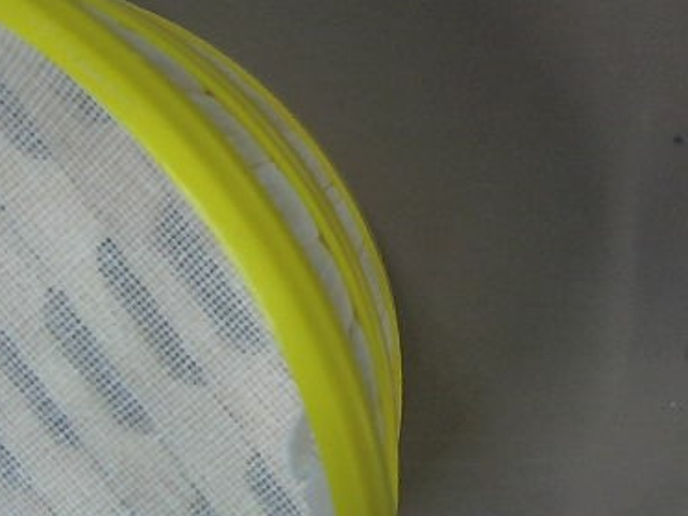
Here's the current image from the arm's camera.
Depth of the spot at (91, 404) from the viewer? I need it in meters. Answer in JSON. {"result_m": 0.16}
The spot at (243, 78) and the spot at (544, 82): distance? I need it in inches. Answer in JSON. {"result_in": 3}
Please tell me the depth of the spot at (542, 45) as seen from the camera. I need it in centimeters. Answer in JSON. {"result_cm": 23}
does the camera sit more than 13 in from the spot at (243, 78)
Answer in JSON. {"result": false}
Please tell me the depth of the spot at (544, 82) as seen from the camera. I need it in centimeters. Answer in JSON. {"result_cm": 23}
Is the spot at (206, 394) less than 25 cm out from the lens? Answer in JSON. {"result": true}
